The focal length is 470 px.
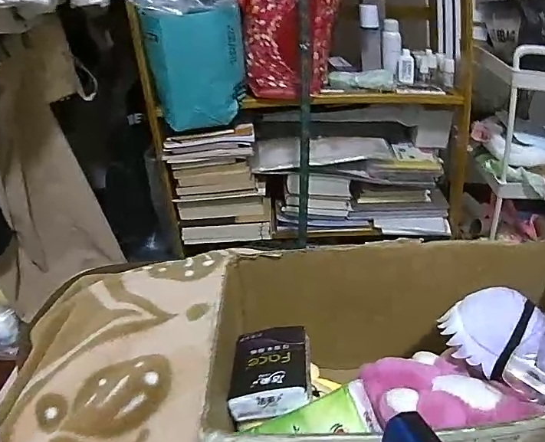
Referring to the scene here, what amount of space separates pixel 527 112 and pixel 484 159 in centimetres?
25.7

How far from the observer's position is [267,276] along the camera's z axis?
30.5 cm

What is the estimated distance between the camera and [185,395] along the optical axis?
0.343 metres

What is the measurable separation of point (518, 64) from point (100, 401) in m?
0.858

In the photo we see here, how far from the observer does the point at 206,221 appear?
1.081 metres

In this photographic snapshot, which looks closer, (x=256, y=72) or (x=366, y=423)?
(x=366, y=423)

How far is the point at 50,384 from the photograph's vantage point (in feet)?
1.191

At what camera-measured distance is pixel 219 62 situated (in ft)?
2.876

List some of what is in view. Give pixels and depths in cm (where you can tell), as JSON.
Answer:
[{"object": "pink plush", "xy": [451, 392], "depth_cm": 22.2}, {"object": "clear bag", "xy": [527, 335]}, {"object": "green pack", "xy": [320, 419], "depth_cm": 21.3}, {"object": "white cart", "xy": [543, 143], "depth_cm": 90.1}, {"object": "black tissue pack", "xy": [268, 373], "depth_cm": 26.4}, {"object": "crowded shelf", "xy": [305, 90], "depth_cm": 86.5}]

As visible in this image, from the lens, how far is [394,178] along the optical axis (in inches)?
41.96

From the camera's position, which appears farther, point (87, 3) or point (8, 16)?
point (87, 3)

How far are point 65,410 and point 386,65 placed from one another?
3.178ft

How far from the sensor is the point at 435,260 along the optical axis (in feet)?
0.992

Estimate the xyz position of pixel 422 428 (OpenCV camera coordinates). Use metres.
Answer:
(0.037, 0.047, 0.099)

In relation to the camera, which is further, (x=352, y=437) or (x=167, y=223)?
(x=167, y=223)

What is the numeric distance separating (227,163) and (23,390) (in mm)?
708

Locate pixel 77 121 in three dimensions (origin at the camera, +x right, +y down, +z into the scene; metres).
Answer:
(-0.425, -0.232, 0.977)

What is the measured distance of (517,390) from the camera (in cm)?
22.3
